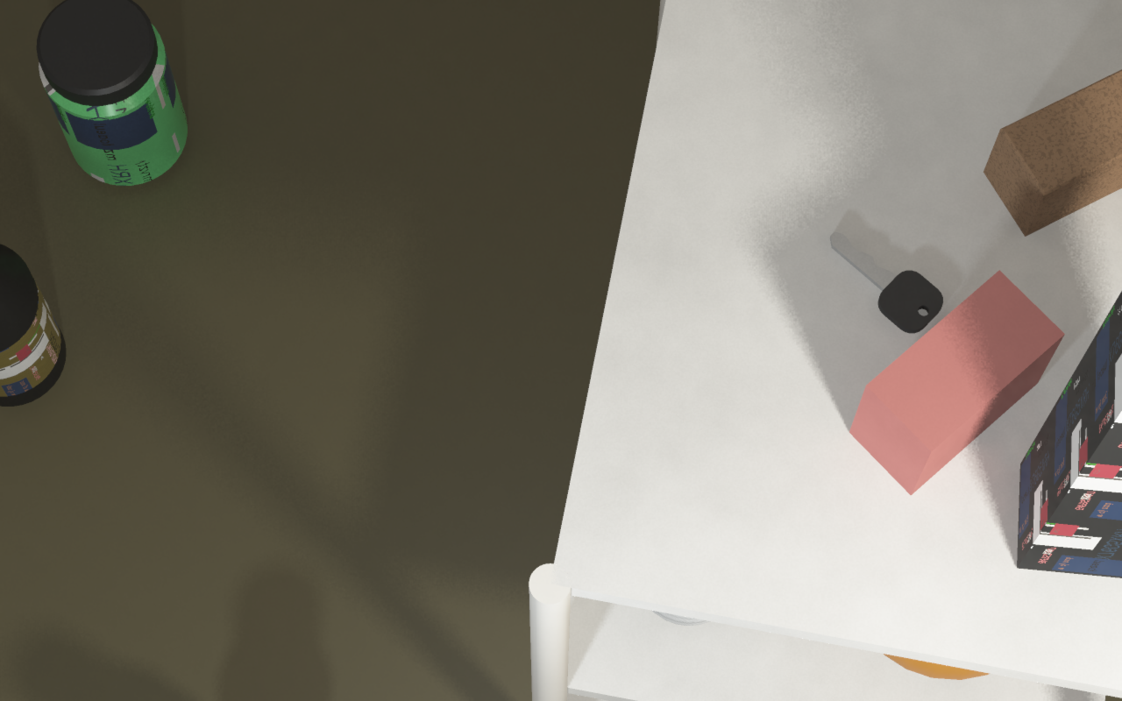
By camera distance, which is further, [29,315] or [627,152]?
[627,152]

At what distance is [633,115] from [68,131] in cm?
28.3

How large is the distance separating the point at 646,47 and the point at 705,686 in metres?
0.407

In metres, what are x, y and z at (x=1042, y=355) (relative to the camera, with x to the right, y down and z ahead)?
(0.161, 0.002, 0.821)

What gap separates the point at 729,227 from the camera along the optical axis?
886mm

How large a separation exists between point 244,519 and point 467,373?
0.424 feet

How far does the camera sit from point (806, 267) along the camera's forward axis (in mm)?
881

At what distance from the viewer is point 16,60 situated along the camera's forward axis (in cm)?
126.2

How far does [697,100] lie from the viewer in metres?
0.904

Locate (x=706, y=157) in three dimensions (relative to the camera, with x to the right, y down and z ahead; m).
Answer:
(0.053, -0.071, 0.896)

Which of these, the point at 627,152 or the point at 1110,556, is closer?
the point at 1110,556

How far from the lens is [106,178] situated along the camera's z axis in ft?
4.017

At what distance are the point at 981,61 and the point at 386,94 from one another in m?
0.425

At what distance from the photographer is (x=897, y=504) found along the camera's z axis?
2.788ft

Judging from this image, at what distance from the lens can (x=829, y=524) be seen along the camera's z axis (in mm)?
847

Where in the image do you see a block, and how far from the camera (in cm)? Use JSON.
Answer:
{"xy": [955, 382], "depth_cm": 81.4}

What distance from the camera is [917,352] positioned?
81.7 centimetres

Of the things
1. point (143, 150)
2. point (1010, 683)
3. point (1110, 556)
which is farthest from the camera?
point (143, 150)
